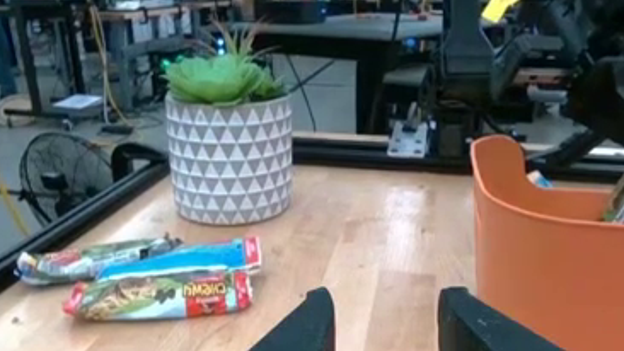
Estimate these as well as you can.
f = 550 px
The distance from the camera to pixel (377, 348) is 378 mm.
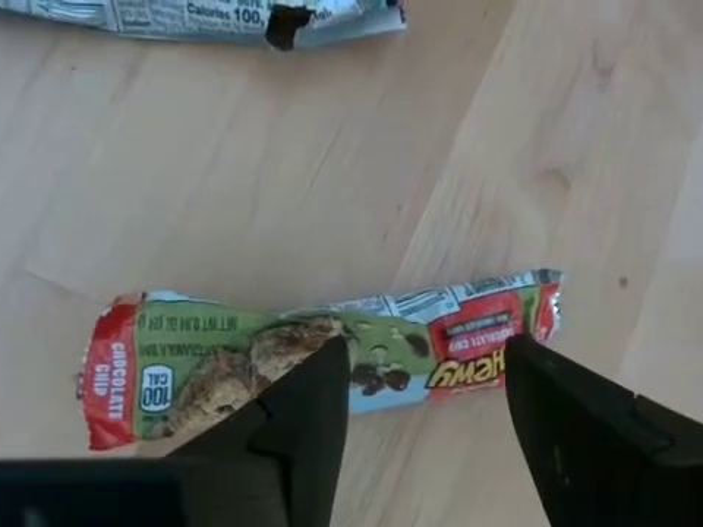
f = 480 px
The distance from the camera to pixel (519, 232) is 152 mm.
